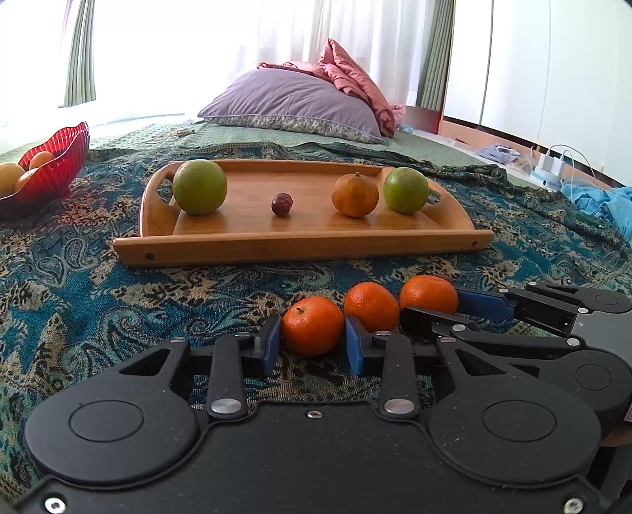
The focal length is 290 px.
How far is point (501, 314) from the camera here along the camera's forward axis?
0.16 m

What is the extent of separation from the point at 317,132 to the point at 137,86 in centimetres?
121.8

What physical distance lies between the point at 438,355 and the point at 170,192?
32.9cm

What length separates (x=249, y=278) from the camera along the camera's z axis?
220 mm

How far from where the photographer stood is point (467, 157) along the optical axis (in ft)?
3.20

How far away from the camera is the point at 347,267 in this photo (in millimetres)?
248

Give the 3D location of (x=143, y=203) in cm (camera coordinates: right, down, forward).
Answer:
(-15.8, -4.3, 23.9)

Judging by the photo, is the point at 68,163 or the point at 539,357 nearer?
the point at 539,357

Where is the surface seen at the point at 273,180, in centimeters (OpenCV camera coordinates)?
(-5.8, -9.8, 40.8)

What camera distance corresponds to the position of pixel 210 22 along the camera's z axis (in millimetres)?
1222

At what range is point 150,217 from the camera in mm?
232

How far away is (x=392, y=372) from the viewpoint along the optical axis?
0.251 ft

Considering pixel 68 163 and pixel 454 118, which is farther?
pixel 454 118

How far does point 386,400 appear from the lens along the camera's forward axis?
6.3cm

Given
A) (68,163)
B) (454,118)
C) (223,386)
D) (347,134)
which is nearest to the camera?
(223,386)

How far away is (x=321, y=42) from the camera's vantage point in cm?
142.3

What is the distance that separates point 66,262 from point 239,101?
3.104 ft

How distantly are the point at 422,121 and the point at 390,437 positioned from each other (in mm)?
2106

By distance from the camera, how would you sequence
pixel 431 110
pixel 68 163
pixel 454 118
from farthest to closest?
pixel 431 110 > pixel 454 118 > pixel 68 163

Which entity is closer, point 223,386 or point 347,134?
point 223,386

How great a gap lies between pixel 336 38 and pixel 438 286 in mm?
1823

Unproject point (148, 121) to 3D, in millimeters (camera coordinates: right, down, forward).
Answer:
(-808, -623, 1179)

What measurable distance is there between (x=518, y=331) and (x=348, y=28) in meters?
1.90
